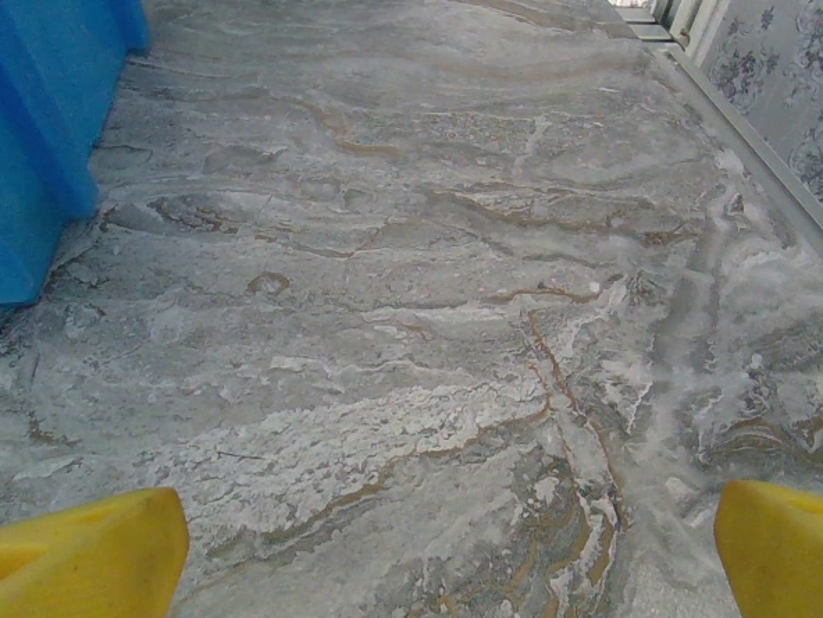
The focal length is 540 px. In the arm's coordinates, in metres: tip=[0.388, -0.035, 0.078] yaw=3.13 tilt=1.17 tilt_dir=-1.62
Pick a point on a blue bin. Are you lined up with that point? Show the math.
Blue bin: pixel (70, 24)
Going straight down, the gripper lands at: (435, 602)
Error right in the image ≈ -0.153 m
Error up in the image ≈ 0.198 m
Image right, in the arm's axes = (cos(yaw), sin(yaw)) = (cos(3.13), sin(3.13)) = (-1.000, 0.012)
Image up, in the arm's axes = (-sin(yaw), cos(yaw)) = (-0.012, -1.000)
Move = error right × image right + error up × image up = -0.153 × (-1.000, 0.012) + 0.198 × (-0.012, -1.000) = (0.151, -0.200) m
Goal = tip + move = (0.388, -0.035) + (0.151, -0.200) = (0.539, -0.235) m
Length of the move = √(0.151² + (-0.200)²) = 0.251 m
Lined up (within 0.02 m)? 0.251 ≥ 0.02, so no
